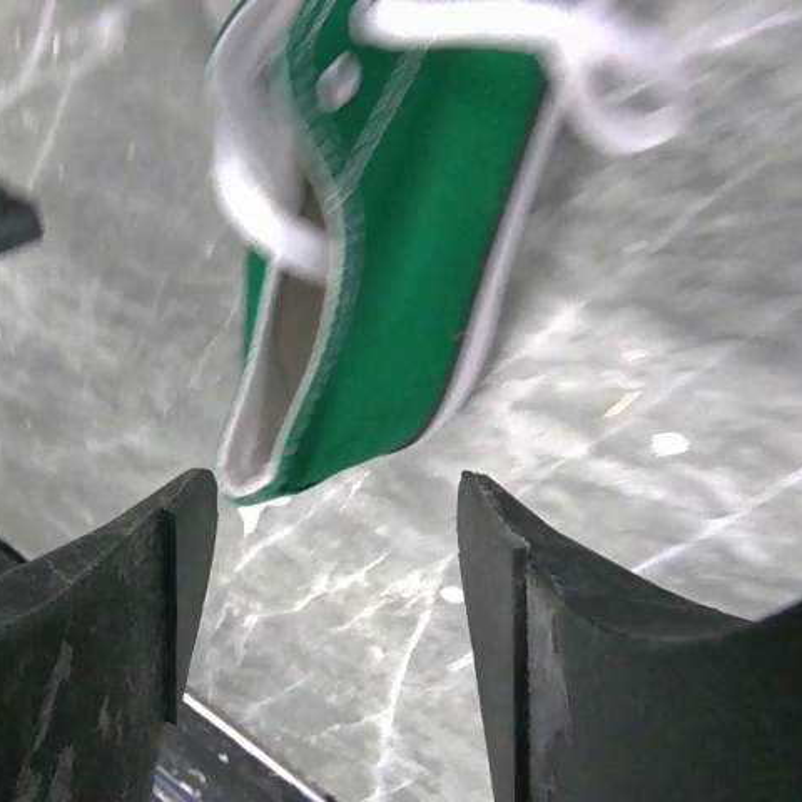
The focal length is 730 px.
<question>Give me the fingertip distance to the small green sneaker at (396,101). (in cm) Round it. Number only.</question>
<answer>9</answer>
